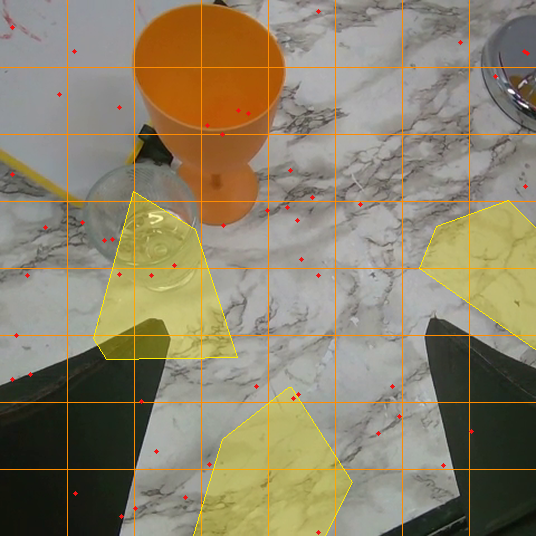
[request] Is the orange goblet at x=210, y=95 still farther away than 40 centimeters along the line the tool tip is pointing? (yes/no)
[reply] No.
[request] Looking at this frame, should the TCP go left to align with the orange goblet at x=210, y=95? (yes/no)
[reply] Yes.
